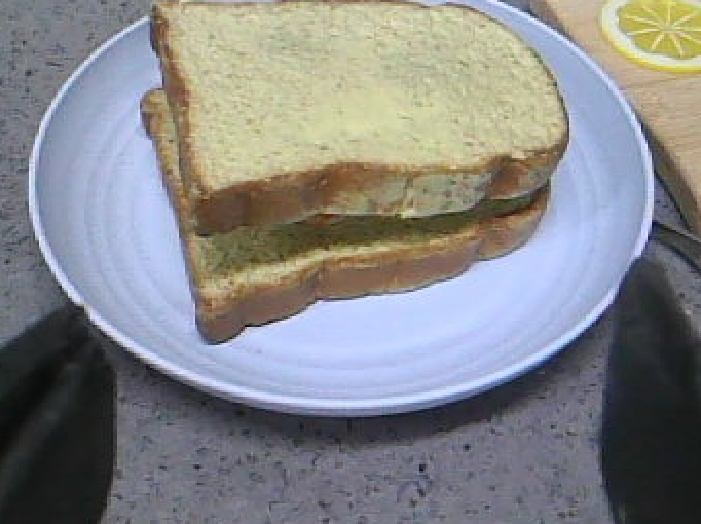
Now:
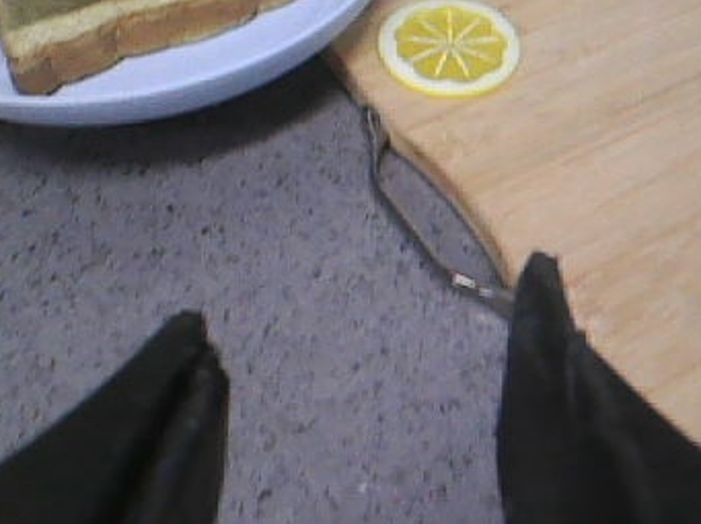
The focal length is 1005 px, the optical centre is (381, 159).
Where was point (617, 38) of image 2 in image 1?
out of view
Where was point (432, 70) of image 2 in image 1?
[649, 45]
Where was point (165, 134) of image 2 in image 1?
hidden
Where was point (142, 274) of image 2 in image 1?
hidden
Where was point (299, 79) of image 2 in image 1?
hidden
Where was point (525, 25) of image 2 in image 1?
out of view
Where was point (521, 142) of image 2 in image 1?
out of view
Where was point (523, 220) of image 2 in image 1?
out of view
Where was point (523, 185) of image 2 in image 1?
out of view
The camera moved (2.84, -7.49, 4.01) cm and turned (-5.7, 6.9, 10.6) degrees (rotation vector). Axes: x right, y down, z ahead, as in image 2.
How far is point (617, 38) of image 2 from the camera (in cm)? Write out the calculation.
In image 1: out of view, so can't triangulate
Depth ≈ 43.3 cm
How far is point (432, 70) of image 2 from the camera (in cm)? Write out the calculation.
In image 1: (649, 45)
Lens distortion: small
Without the rotation = (649, 45) rotated by (5.7, -6.9, -10.6) degrees = (493, -90)
Parallax in y = -90 - 70 = -160 px
Pixels from centre = -90 - 159 = -249 px
Depth = (focal length * move down - pixels from centre * move ahead) / parallax = (1005 * (-7.49) - (-249) * 4.01) / (-160) = (-7527.45 - (-998.49)) / (-160) = -6528.96 / (-160) = 40.8 cm
